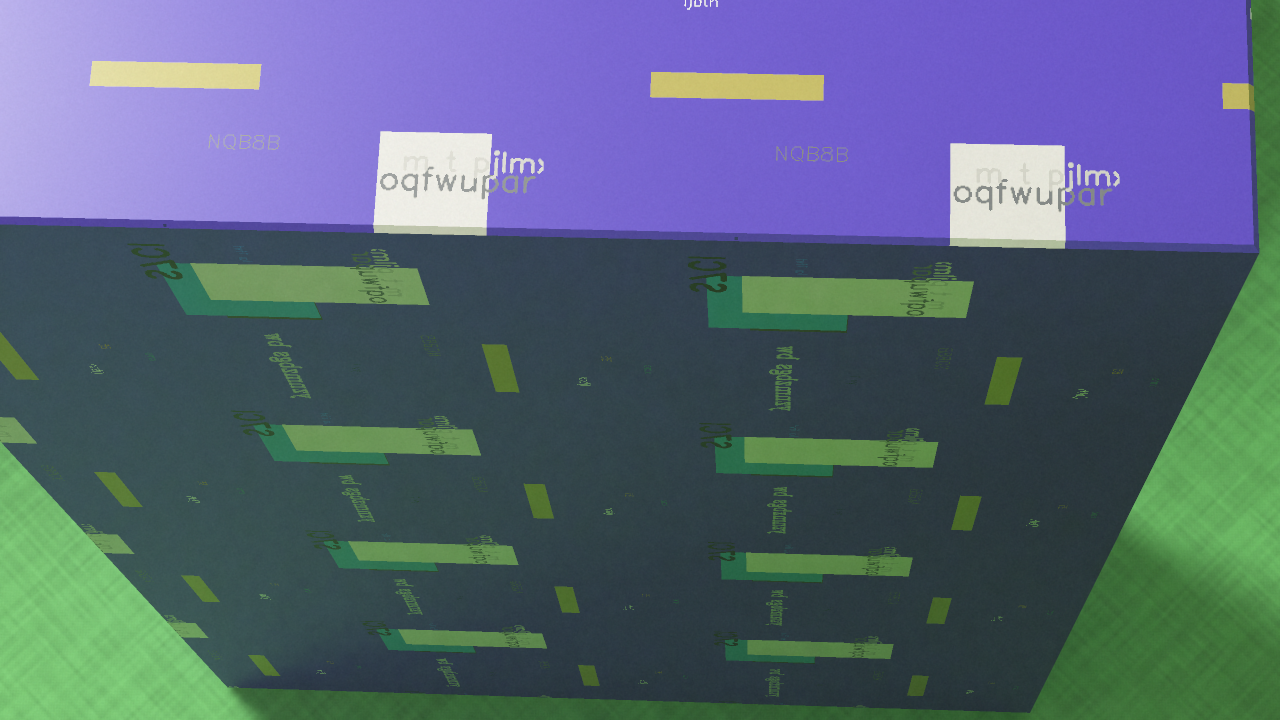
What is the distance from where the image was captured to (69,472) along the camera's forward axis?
459mm

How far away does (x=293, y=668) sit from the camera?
60.8cm

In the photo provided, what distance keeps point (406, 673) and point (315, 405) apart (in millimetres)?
202

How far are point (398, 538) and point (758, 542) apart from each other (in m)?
0.066

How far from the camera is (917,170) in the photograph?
1.126 ft

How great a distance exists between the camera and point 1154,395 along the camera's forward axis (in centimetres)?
39.5

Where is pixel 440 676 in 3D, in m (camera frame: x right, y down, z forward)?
(-0.045, 0.071, 0.610)

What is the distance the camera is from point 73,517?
0.488 m

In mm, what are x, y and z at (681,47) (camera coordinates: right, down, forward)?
(5, -40, 350)

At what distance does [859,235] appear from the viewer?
0.341 meters

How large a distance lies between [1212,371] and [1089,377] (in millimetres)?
269

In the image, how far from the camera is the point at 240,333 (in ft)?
1.262

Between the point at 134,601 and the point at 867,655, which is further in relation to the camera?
the point at 134,601

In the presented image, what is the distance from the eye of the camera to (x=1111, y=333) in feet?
1.213

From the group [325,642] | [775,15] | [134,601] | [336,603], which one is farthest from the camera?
[134,601]

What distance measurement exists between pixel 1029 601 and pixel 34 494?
0.841 ft

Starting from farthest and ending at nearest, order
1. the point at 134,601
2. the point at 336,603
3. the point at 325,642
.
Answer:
1. the point at 134,601
2. the point at 325,642
3. the point at 336,603

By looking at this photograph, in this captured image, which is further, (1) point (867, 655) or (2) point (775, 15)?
(1) point (867, 655)

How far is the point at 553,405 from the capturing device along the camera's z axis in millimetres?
411

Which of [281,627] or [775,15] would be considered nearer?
[775,15]

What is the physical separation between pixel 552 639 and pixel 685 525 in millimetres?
101

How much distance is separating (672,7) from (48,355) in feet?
0.366

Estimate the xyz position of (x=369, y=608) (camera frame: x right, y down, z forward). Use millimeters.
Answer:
(-55, 50, 548)
